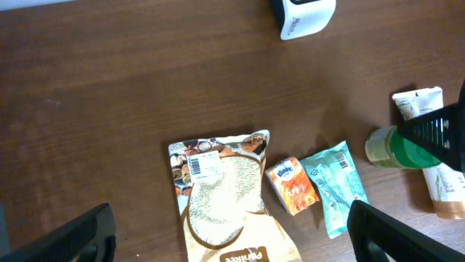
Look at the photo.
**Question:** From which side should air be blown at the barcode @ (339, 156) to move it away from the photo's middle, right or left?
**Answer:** left

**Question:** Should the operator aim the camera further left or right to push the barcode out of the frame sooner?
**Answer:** left

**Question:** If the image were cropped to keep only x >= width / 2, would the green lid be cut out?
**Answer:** no

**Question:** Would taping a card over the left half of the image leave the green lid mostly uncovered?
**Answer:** yes

